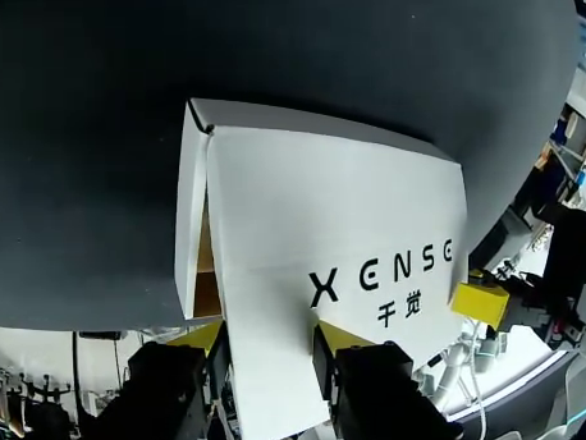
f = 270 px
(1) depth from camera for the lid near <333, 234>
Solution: 11.7 centimeters, roughly.
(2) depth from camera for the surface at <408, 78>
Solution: 15.6 centimeters, roughly.
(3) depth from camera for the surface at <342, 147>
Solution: 11.9 centimeters, roughly.
